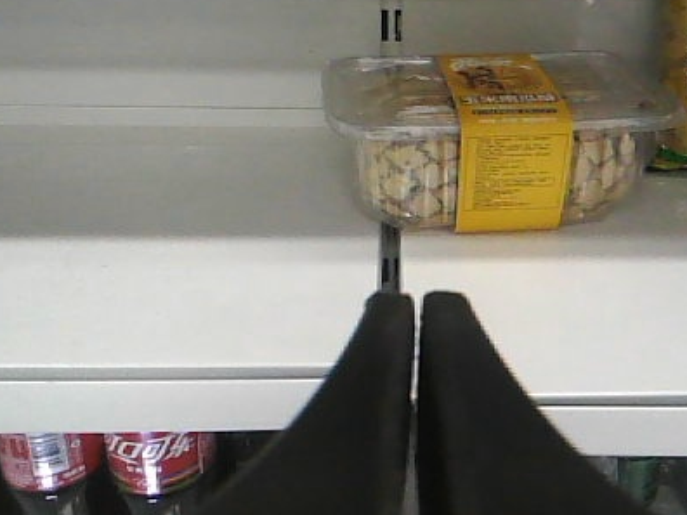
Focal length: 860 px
Q: If we only count the gripper's forward direction, how far is the yellow label at (x=514, y=117) from the fingertips? A rough figure will do. Don't use digits.
A: forty-one centimetres
Q: To get my fingers lined up with the yellow label at (x=514, y=117), which way and how far do I move sideways? A rough figure will do. Don't use digits.
A: seven centimetres to the right
